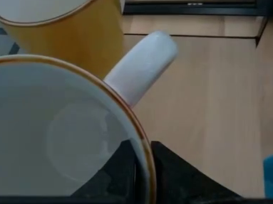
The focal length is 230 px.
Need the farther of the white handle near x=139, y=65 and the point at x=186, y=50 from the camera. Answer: Ranking the white handle near x=139, y=65 and the point at x=186, y=50 by depth, the farther comes out as the point at x=186, y=50.
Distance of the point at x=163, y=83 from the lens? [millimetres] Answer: The z-distance from the camera to the point at x=163, y=83 is 230 mm.
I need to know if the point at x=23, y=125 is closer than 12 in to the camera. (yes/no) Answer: yes
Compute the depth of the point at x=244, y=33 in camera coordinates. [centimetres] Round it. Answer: The point at x=244, y=33 sits 44 cm from the camera.
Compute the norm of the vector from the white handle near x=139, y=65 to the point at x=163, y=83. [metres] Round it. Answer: The segment joining the white handle near x=139, y=65 and the point at x=163, y=83 has a length of 0.12 m.
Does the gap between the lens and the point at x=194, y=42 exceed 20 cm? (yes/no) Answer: yes
